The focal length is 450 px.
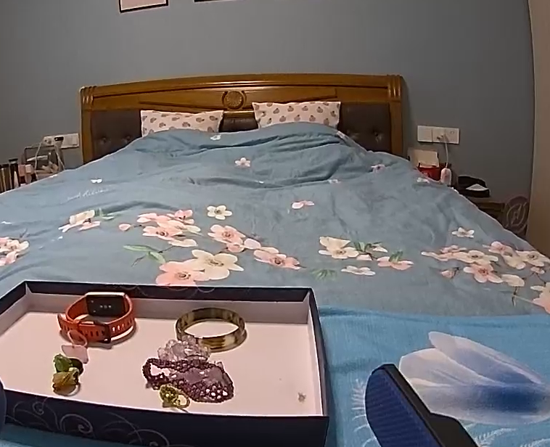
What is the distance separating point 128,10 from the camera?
2.27 meters

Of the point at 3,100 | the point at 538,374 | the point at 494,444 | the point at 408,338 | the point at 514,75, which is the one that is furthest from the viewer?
the point at 3,100

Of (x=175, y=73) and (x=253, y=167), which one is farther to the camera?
(x=175, y=73)

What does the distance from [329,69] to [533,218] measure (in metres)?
1.48

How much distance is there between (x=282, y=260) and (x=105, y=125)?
193.9 centimetres

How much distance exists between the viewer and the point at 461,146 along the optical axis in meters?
2.38

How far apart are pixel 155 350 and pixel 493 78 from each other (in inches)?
99.72

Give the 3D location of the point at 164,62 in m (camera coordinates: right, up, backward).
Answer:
(-0.592, 0.920, -2.349)

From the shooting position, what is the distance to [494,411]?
275mm

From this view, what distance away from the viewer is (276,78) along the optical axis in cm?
228.8

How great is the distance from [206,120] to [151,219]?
142.9cm

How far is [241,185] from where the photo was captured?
1460 millimetres

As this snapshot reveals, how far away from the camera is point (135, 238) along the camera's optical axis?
751mm

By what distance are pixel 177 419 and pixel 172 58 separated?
240.3 centimetres

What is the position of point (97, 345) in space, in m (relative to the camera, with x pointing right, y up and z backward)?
(-0.151, -0.106, -0.354)

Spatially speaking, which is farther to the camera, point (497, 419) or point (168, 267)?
point (168, 267)

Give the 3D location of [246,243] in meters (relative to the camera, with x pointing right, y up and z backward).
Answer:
(-0.058, -0.040, -0.899)

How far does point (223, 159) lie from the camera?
1899mm

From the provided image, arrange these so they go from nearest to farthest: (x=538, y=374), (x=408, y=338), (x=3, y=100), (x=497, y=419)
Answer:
(x=497, y=419) → (x=538, y=374) → (x=408, y=338) → (x=3, y=100)

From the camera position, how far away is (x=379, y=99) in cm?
224.8

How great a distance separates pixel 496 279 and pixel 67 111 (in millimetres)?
2502

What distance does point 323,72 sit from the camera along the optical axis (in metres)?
2.32

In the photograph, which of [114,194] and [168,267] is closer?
[168,267]
